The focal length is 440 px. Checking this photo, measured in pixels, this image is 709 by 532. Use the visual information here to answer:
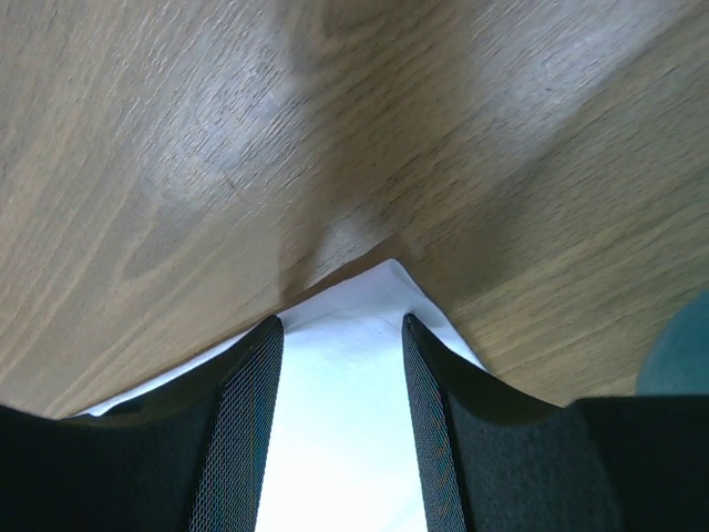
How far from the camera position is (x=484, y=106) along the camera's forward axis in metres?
0.10

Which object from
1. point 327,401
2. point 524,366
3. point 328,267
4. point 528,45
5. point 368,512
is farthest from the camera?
point 368,512

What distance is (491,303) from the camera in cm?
14.4

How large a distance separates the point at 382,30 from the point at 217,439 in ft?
0.31

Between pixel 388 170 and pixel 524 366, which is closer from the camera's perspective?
pixel 388 170

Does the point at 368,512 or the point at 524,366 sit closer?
the point at 524,366

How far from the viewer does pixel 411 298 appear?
5.75 inches

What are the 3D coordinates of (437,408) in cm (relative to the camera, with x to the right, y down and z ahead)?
(1.6, 2.8, 8.6)

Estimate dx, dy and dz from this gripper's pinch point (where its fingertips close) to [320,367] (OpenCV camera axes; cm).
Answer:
(-0.9, 2.0, 2.4)

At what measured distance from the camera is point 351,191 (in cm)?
12.3

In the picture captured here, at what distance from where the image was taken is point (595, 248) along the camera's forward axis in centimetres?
12.7

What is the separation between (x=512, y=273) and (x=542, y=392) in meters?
0.06

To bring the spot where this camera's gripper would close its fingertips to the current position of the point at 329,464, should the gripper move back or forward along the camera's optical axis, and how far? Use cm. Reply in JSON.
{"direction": "forward", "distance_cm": 7.2}

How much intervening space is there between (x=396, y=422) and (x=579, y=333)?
87mm

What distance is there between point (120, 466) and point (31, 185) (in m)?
0.12

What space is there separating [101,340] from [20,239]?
0.05 m

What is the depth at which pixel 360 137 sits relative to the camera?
0.372 feet

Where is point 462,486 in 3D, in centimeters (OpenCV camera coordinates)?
(1.6, 3.4, 6.7)

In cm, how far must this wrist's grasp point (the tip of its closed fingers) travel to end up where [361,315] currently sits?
0.9

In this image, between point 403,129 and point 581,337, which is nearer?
point 403,129

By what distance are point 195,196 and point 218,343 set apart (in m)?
0.07

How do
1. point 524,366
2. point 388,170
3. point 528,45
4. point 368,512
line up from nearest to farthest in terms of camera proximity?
point 528,45
point 388,170
point 524,366
point 368,512

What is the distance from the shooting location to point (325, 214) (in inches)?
5.07

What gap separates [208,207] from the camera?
0.432ft

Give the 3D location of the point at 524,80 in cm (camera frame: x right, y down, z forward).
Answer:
(3.9, -4.4, 10.1)

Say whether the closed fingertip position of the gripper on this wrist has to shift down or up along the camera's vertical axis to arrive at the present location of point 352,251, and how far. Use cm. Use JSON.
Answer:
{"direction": "up", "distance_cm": 2.5}

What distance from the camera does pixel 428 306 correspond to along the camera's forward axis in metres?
0.15
